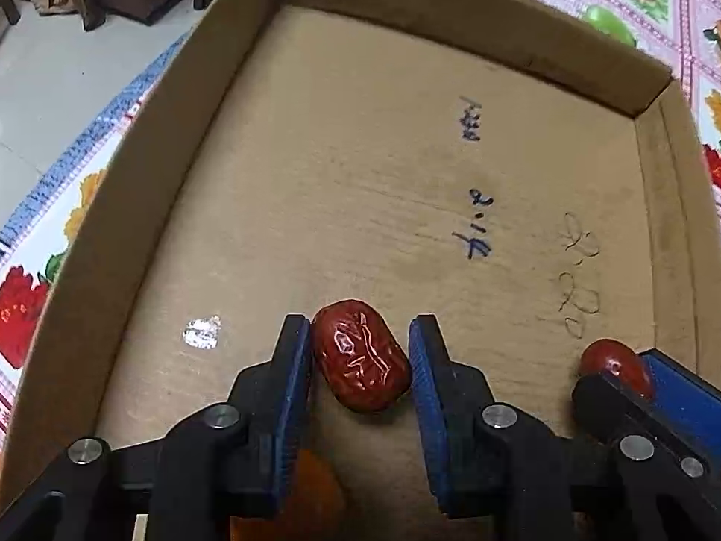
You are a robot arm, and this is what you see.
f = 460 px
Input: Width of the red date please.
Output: 21 mm
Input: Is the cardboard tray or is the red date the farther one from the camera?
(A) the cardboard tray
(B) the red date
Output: (A)
